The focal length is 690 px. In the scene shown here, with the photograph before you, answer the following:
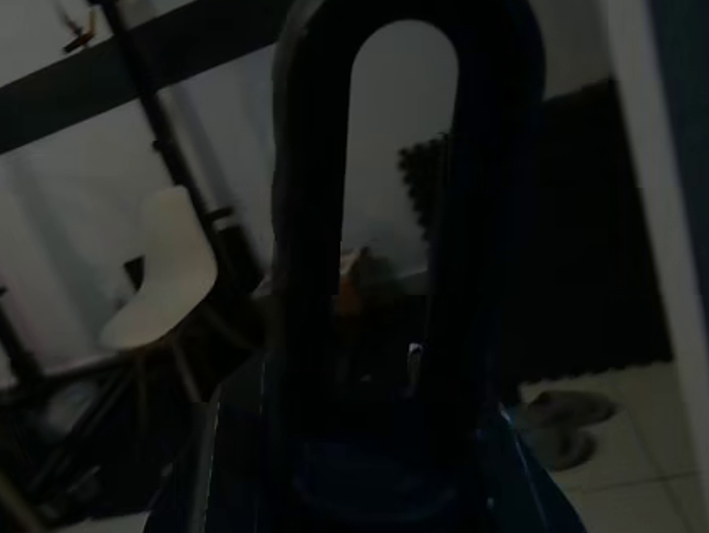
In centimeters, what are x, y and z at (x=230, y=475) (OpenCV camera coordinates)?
(-1.2, 2.1, 6.8)

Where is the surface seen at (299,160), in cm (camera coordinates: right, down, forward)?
(-0.6, -1.1, 6.8)

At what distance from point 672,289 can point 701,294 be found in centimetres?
9.5

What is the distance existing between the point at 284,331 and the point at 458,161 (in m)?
0.03

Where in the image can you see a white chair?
[161,277]

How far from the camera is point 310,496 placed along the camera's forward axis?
70 millimetres

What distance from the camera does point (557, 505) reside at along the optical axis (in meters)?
0.07

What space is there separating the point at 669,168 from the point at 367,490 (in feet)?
2.70

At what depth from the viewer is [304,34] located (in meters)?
0.06

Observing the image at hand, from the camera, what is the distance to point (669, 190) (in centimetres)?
83.6

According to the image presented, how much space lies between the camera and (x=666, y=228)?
2.921ft

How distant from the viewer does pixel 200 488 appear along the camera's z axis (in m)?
0.07

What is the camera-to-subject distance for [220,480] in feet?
0.22

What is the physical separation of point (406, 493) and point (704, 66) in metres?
0.81

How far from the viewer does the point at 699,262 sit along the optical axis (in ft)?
2.75
